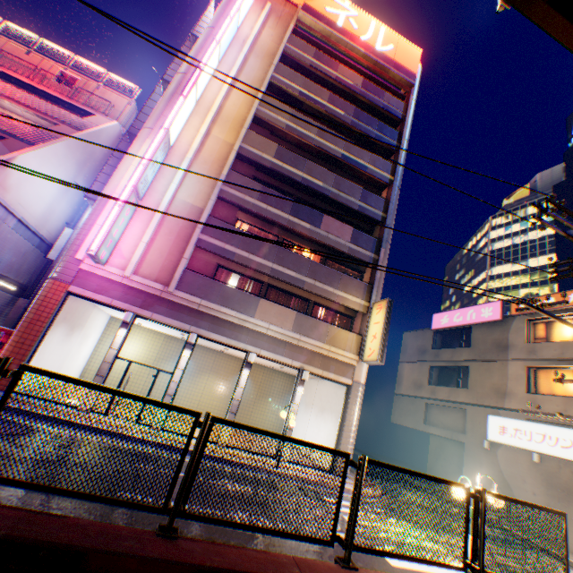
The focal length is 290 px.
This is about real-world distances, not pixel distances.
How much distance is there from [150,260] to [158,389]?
386 inches

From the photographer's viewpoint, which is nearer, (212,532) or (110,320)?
(212,532)

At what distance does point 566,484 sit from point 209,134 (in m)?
25.4

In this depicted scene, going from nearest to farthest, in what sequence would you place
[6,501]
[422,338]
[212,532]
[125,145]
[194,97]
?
[6,501] → [212,532] → [194,97] → [125,145] → [422,338]

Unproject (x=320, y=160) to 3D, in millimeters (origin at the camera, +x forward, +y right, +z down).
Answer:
(19891, 2393, -8733)

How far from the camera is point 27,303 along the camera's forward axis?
15.7 m

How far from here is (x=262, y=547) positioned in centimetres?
600

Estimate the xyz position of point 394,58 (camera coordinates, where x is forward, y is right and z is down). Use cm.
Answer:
(2338, 880, -1859)

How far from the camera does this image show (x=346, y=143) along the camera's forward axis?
19.2 metres

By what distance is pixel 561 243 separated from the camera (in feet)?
147

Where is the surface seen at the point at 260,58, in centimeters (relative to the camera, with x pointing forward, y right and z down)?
(1892, -169, -1505)

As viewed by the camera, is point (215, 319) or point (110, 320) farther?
point (110, 320)

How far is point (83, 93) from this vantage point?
2094 cm

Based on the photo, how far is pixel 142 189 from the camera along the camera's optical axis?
1333 centimetres

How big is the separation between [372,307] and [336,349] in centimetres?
315

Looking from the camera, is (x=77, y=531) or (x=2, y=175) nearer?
(x=77, y=531)

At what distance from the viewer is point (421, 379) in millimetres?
24297

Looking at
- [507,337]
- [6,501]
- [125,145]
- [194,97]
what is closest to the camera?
[6,501]

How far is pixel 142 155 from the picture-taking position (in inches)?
565

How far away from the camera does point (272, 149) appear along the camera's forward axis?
17.2m

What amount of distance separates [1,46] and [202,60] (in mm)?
16683

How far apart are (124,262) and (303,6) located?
22318mm

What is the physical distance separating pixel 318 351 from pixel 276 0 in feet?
81.9
